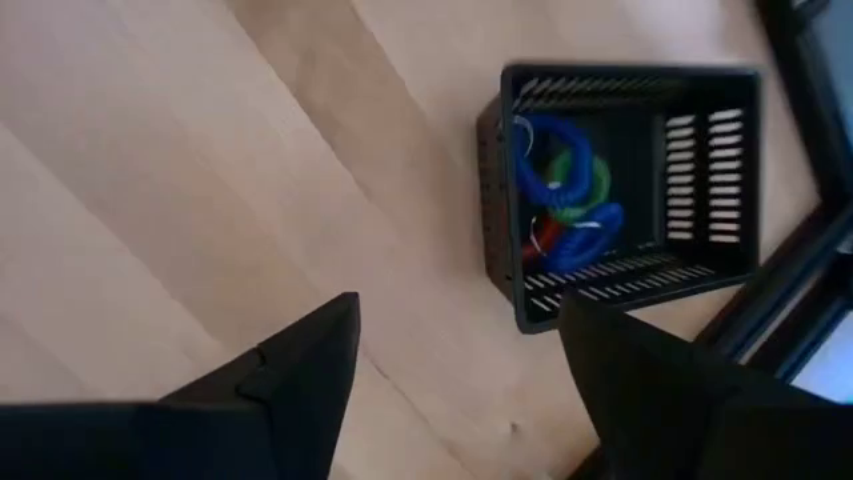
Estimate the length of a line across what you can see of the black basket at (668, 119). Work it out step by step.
Actual size: about 15.1 cm
Opposite edges: (481, 198), (759, 198)
Apparent size = 759 - 481 = 278 px
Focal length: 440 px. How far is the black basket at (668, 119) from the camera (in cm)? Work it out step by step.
Depth = focal length * actual size / apparent size = 440 * 15.1 / 278 = 23.9 cm
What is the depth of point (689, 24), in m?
0.273
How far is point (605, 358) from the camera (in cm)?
8.5
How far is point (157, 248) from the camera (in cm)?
18.0
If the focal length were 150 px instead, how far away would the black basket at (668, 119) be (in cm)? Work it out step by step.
Depth = focal length * actual size / apparent size = 150 * 15.1 / 278 = 8.1 cm
